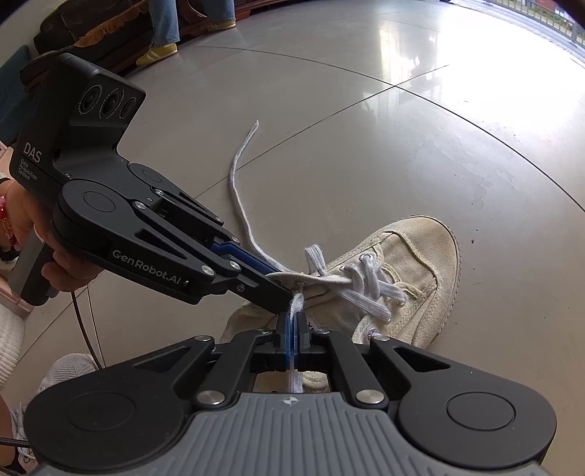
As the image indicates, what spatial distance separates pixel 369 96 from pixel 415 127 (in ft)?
0.421

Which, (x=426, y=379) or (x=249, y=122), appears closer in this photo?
(x=426, y=379)

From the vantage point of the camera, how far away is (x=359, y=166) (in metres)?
0.343

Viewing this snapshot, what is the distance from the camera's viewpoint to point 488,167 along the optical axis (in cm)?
30.0

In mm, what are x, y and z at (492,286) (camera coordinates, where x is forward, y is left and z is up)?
(223, -204, -33)

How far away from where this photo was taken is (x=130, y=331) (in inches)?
11.26

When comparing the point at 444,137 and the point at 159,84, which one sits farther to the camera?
the point at 159,84

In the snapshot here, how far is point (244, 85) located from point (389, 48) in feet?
1.363

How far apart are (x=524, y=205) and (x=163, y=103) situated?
0.855 m

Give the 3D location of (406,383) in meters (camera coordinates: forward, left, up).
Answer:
(0.062, -0.030, -0.034)

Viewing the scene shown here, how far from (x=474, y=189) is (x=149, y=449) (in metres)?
0.378

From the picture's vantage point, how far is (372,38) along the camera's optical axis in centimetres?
63.6

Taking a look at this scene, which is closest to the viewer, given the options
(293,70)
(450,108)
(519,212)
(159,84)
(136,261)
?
(136,261)

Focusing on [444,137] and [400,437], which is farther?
[444,137]

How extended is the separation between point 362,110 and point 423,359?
0.442m

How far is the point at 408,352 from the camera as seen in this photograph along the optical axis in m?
0.079

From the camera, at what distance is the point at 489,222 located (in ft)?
0.851

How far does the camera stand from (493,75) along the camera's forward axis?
1.455 feet

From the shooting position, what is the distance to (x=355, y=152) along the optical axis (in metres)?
0.358

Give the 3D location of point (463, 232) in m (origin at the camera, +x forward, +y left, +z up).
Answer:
(0.261, -0.190, 0.023)

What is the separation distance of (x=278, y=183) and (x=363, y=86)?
1.008 feet

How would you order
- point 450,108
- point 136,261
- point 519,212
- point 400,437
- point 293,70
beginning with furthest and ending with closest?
1. point 293,70
2. point 450,108
3. point 519,212
4. point 136,261
5. point 400,437

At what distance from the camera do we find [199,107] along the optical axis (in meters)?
0.550
